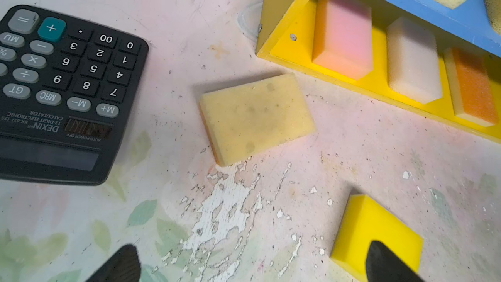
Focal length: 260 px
Input: To tow the black calculator toward the nearer side edge of the picture, do you pull it left?
Output: yes
Input: A point further along the ray from the tan sponge past the black calculator lies on which side of the black calculator, left or right?
Output: left
